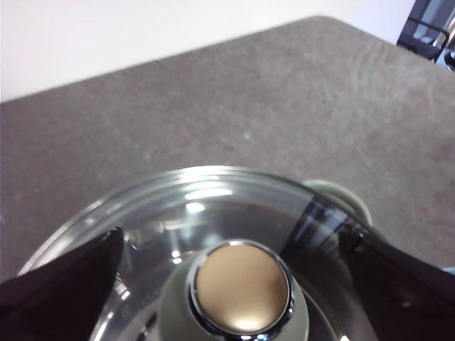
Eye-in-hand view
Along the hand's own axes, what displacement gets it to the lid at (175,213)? left: 4.3 cm, then down: 4.4 cm, then forward: 10.2 cm
